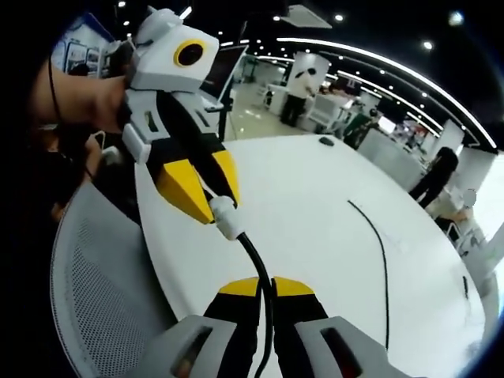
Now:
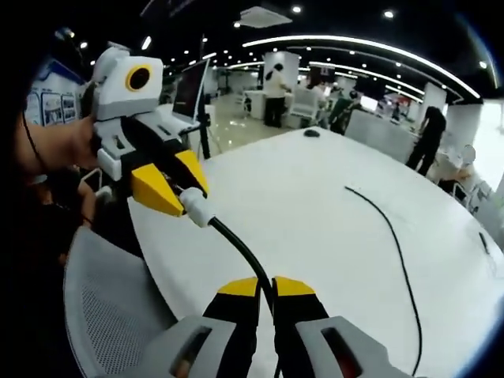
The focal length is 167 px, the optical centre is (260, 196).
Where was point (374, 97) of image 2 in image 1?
[393, 120]
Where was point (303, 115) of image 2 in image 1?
[319, 122]
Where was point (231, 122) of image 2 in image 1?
[246, 111]
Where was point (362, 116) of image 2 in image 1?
[377, 136]
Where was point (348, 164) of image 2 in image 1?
[355, 180]
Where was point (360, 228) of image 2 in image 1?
[354, 243]
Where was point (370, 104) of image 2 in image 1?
[387, 126]
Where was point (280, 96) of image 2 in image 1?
[301, 97]
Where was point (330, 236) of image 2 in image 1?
[326, 244]
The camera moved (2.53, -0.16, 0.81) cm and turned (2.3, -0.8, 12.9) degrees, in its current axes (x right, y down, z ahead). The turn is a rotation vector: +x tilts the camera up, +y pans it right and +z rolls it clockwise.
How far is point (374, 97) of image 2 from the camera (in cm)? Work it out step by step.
Same point in image 1: (393, 120)
Lens distortion: too large to triangulate
Estimated depth ≈ 226.0 cm
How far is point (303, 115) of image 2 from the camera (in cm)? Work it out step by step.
Same point in image 1: (319, 122)
Lens distortion: too large to triangulate
Estimated depth ≈ 265.1 cm
